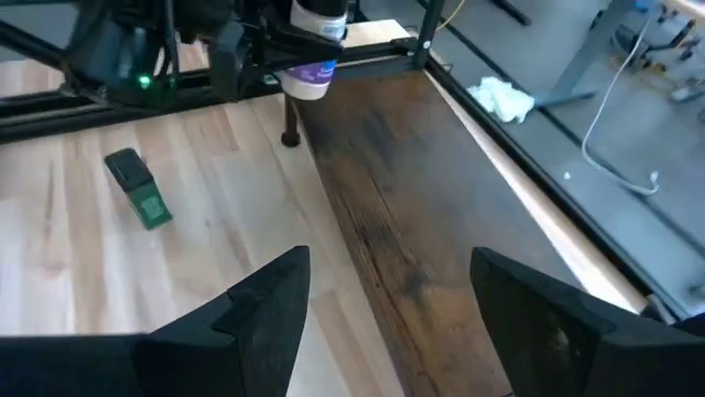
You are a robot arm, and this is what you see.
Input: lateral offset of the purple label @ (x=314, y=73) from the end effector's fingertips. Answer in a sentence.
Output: I'd say 2.2 inches to the left.
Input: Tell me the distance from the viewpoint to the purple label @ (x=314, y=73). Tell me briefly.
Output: Approximately 14.2 inches.
